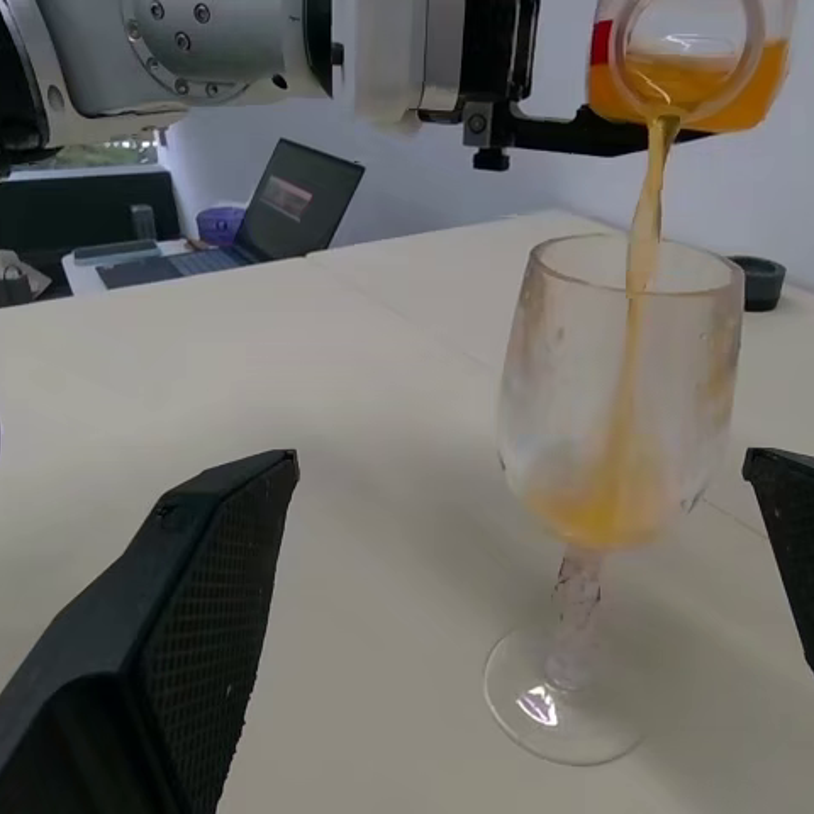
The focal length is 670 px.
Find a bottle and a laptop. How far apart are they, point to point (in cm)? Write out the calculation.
Bottle: at (697, 60), depth ≈ 18.2 cm
Laptop: at (306, 187), depth ≈ 94.9 cm
Difference across the image ≈ 35.4 cm
Depth difference = 94.9 - 18.2 = 76.7 cm
Distance = √(difference across the image² + depth difference²) = √(35.4² + 76.7²) = 84.5 cm
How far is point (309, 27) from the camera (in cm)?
21.2
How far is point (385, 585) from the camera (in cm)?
30.5
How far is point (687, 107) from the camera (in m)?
0.189
